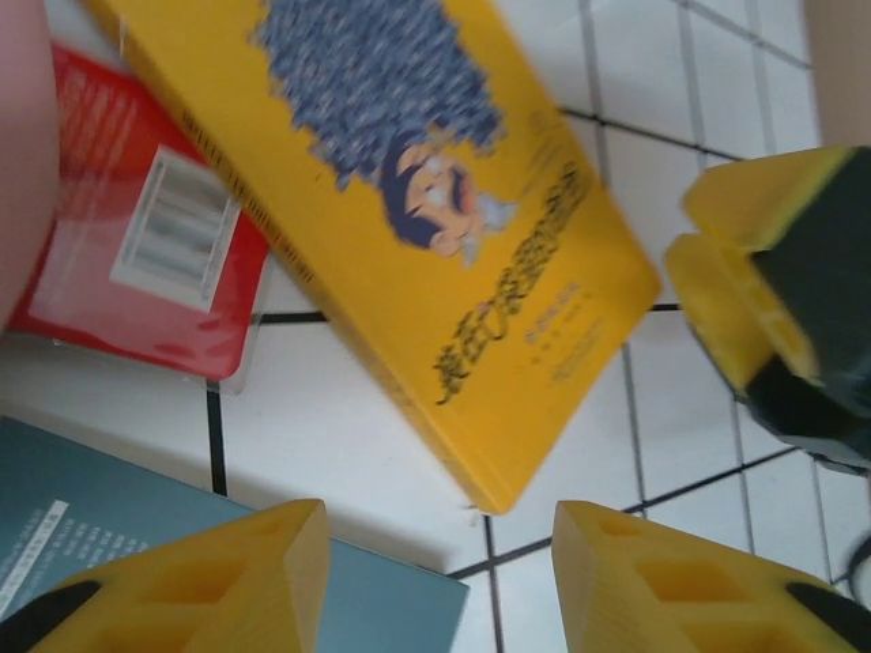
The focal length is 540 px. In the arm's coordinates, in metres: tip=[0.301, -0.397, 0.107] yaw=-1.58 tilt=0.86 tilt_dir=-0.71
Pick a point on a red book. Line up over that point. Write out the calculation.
Red book: pixel (150, 259)
Going straight down, the gripper lands at: (263, 477)
Offset right in the picture ≈ -0.038 m
Offset up in the picture ≈ 0.062 m
Picture right, in the arm's axes = (cos(yaw), sin(yaw)) = (cos(-1.58), sin(-1.58)) = (-0.009, -1.000)
Picture up, in the arm's axes = (-sin(yaw), cos(yaw)) = (1.000, -0.009)
Move = offset right × picture right + offset up × picture up = -0.038 × (-0.009, -1.000) + 0.062 × (1.000, -0.009) = (0.062, 0.037) m
New position = tip + move = (0.301, -0.397) + (0.062, 0.037) = (0.363, -0.360) m
Length of the move = √(0.062² + 0.037²) = 0.072 m
Lined up before the move (within 0.02 m)? 0.072 ≥ 0.02, so no
